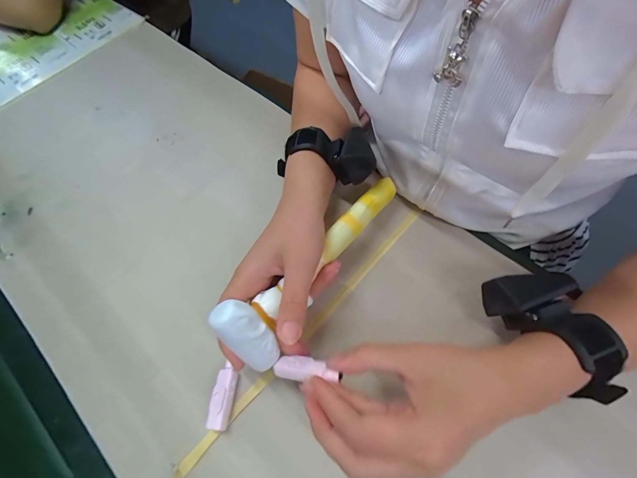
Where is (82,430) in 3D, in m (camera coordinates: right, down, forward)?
(-0.211, 0.171, 0.290)

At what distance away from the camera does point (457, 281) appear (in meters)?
0.336

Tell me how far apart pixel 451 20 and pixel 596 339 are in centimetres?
22.3

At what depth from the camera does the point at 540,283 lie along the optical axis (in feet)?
0.851

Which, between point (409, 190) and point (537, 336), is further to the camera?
point (409, 190)

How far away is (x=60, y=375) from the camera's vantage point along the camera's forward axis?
0.347 metres

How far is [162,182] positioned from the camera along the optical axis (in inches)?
15.92

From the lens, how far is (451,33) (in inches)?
7.44

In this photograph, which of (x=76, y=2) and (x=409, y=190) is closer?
(x=409, y=190)

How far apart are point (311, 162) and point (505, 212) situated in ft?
0.630

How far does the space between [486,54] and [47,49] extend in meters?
0.676

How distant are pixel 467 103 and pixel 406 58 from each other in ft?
0.163

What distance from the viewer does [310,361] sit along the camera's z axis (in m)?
0.249

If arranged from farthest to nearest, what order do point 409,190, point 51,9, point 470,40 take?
point 51,9
point 409,190
point 470,40

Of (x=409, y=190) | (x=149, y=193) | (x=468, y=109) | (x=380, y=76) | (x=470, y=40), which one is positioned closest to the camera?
(x=470, y=40)

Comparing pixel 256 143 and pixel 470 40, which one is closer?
pixel 470 40

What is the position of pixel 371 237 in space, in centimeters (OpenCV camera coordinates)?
(5.6, -0.1, 34.2)

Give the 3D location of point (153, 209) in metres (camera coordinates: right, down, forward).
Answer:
(-0.201, -0.036, 0.396)

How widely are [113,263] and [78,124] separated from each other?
0.714 ft

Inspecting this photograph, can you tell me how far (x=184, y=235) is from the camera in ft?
1.336

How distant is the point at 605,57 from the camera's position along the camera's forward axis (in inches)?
6.12

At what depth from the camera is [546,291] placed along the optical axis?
252mm

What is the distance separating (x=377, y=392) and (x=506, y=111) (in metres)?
0.237
